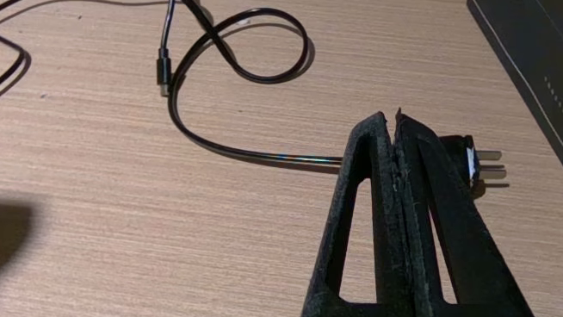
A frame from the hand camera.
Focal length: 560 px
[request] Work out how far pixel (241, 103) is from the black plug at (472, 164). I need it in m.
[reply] 0.142 meters
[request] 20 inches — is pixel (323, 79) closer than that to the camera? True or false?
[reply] True
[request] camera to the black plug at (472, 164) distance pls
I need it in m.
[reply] 0.269 meters
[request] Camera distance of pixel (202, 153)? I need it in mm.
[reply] 314 millimeters
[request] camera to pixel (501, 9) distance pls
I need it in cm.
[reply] 33.9 centimeters
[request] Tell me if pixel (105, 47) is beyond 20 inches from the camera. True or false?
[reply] False
